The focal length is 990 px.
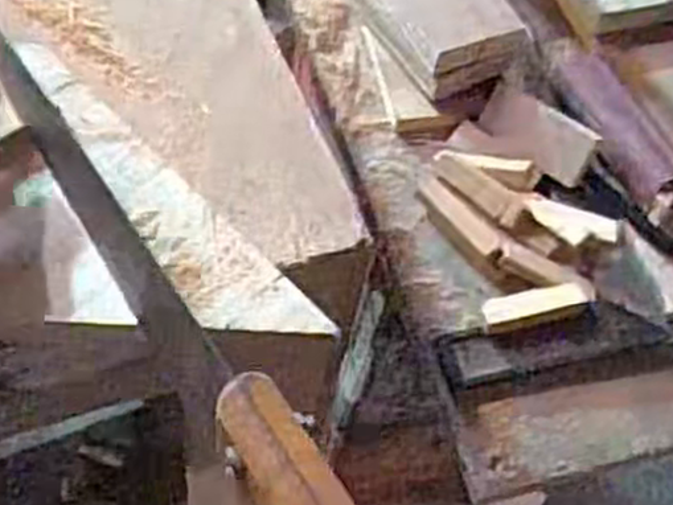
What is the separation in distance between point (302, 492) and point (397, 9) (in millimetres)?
343

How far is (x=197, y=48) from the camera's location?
45.7cm

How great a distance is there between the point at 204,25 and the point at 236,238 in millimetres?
131

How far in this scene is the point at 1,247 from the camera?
0.366 m

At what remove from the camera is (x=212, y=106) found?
43.9 centimetres

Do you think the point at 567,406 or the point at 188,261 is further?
the point at 567,406

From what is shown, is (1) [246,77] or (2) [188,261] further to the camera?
(1) [246,77]

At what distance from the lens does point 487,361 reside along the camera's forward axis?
477 millimetres

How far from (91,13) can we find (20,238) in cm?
14.1

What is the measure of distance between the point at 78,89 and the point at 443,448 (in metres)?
0.231

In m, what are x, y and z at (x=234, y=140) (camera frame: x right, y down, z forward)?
(-0.045, -0.049, 0.432)

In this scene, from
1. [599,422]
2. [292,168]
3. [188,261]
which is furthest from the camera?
[599,422]

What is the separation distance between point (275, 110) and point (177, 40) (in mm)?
61

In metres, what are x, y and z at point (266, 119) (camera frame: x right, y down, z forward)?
(-0.031, -0.059, 0.439)

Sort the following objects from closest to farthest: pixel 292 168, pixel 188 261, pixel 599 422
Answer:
pixel 188 261 → pixel 292 168 → pixel 599 422

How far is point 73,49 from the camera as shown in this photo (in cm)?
44.7

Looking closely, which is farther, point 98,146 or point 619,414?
point 619,414

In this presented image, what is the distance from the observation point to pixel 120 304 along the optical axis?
360 millimetres

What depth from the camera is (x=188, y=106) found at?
0.438 metres

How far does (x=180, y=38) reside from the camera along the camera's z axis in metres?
0.458

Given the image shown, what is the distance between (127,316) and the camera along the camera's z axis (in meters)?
0.357

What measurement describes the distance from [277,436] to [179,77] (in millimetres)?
226

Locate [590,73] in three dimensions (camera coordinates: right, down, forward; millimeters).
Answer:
(134, -95, 538)
